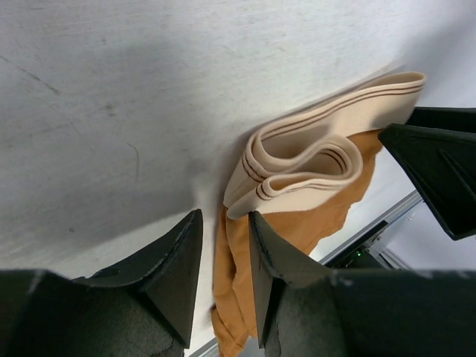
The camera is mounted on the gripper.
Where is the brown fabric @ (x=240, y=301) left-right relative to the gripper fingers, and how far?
Relative to the jaws, the side-to-side position of the brown fabric @ (x=240, y=301) is 0.8cm right.
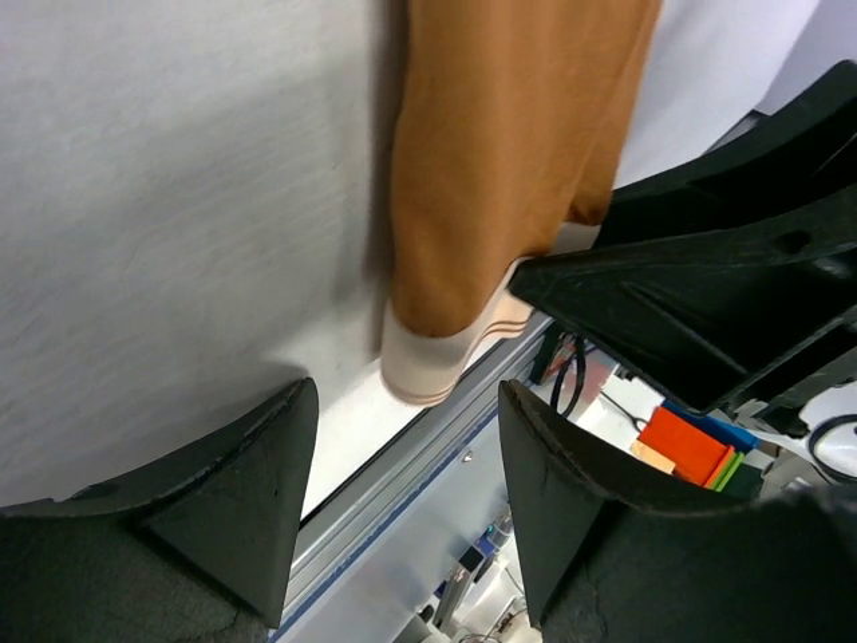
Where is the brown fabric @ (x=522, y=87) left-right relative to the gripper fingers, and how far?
Relative to the jaws, the side-to-side position of the brown fabric @ (x=522, y=87) is 2.5cm right.
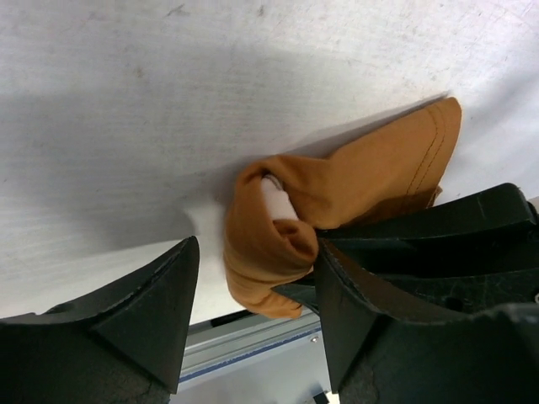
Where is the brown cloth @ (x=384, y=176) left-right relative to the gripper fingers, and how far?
Relative to the jaws, the side-to-side position of the brown cloth @ (x=384, y=176) is 6.1cm right.
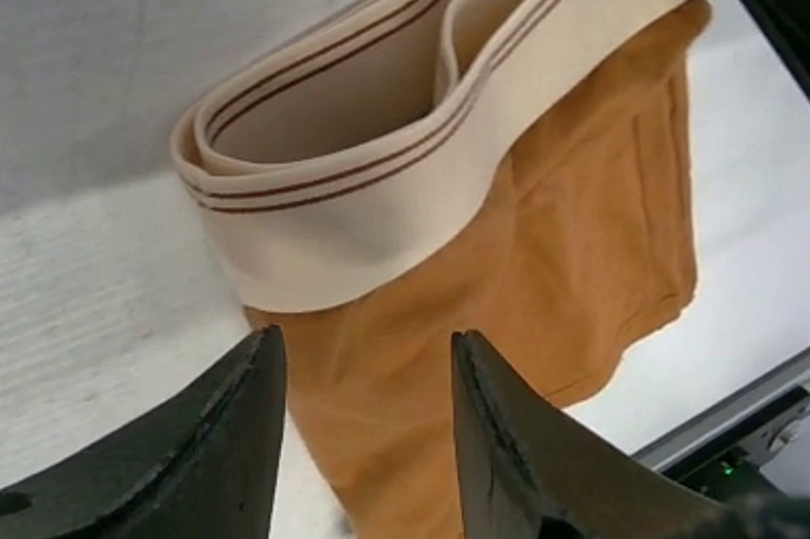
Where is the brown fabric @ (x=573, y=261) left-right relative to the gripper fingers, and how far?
Relative to the jaws, the side-to-side position of the brown fabric @ (x=573, y=261) is 6.0cm right.
